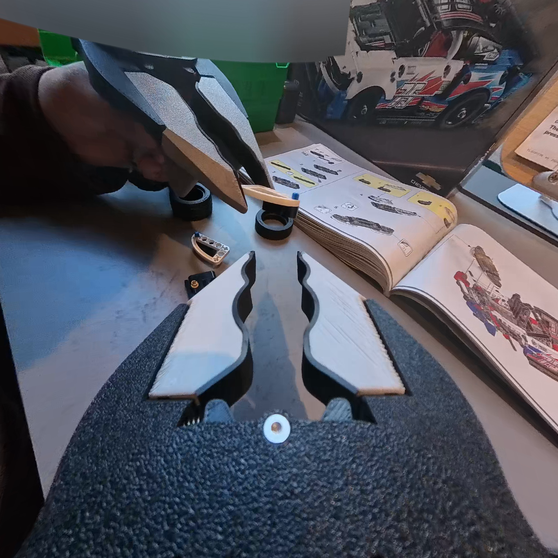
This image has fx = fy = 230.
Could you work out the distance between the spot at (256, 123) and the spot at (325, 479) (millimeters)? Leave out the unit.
470

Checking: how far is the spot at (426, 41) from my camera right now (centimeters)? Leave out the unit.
29.9

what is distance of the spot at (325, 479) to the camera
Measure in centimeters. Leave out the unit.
4.4

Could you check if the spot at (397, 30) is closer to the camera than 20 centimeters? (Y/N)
N

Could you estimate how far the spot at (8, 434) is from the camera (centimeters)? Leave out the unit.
15.4

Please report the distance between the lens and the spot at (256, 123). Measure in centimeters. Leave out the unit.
40.0

